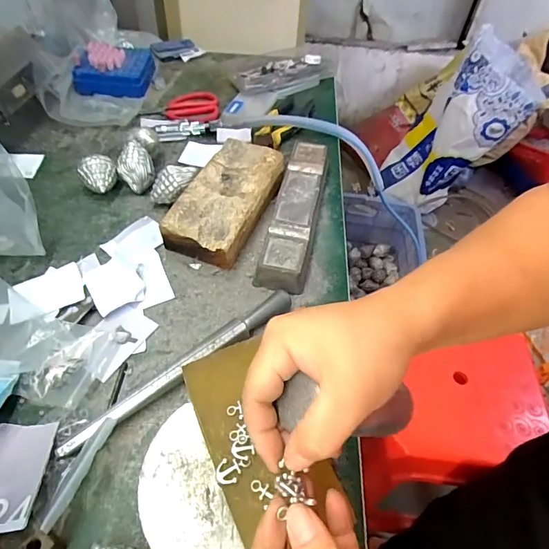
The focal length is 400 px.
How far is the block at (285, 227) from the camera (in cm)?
51.8
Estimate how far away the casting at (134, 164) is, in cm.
55.1
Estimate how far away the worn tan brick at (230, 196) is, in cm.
51.2
